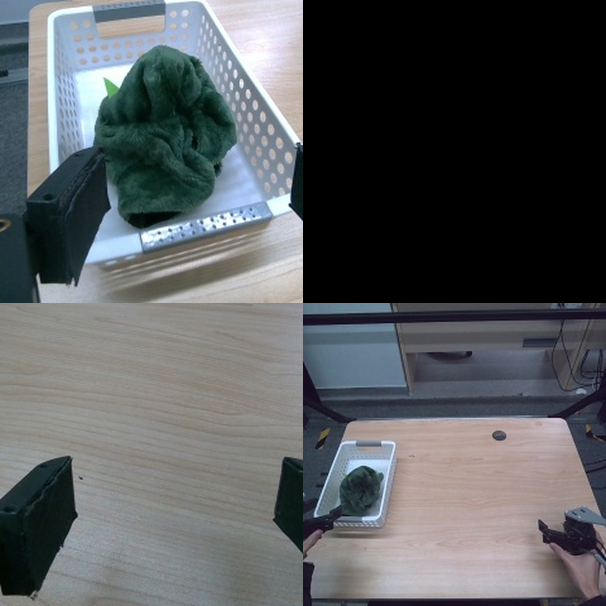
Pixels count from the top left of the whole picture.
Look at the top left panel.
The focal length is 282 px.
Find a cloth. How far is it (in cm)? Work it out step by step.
Location: (162, 140)
Opposite edges: (136, 61), (192, 208)
Apparent span = sqrt((192 - 136)^2 + (208 - 61)^2) = 157 px
True span ≈ 11.7 cm
Depth = focal length * true span / apparent span = 282 * 11.7 / 157 = 21.0 cm
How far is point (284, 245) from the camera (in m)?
0.235
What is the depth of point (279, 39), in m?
0.408
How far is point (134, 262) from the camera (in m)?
0.223
